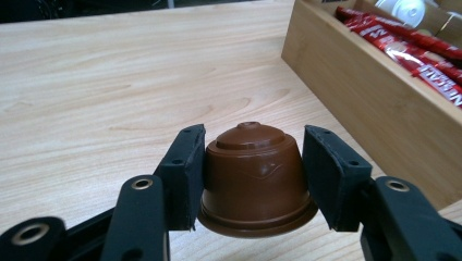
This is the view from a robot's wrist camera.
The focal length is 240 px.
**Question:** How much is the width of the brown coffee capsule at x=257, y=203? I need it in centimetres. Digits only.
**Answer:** 3.6

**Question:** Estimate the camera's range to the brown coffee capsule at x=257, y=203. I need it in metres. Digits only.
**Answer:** 0.076

